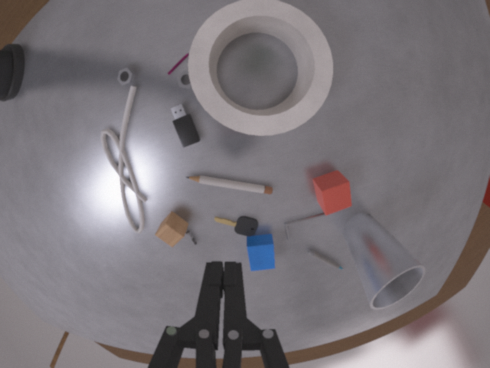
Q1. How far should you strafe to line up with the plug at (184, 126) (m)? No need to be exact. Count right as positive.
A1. -0.04

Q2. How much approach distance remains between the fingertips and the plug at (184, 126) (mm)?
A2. 105

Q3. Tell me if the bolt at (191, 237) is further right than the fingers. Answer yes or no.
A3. No.

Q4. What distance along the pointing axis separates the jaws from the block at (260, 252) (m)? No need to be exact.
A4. 0.09

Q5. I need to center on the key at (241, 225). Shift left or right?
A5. right

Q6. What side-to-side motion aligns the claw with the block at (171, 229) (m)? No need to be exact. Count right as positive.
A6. -0.07

